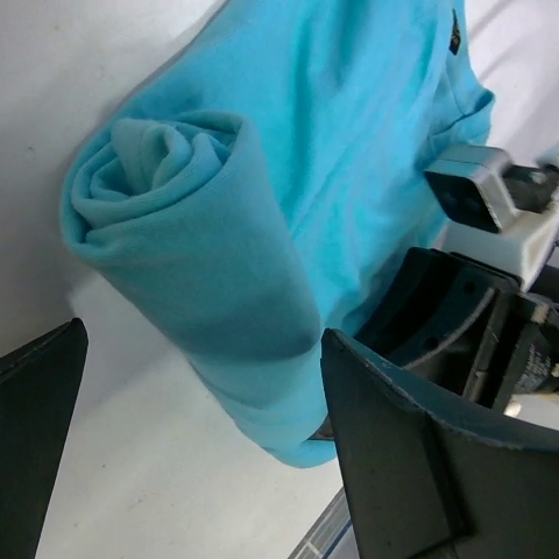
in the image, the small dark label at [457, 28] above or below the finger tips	above
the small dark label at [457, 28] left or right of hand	right
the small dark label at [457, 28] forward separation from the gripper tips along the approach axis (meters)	0.160
